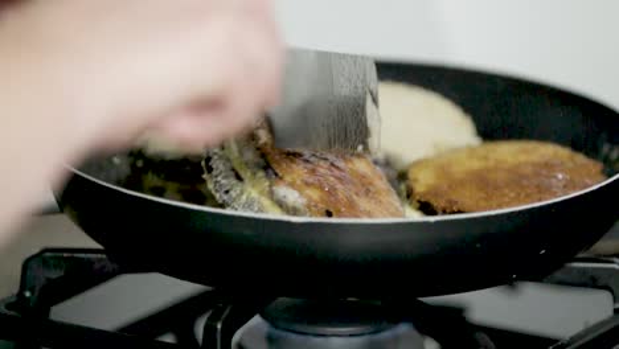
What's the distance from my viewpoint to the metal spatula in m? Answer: About 0.738 m.
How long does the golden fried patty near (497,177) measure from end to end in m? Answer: About 0.099 m.
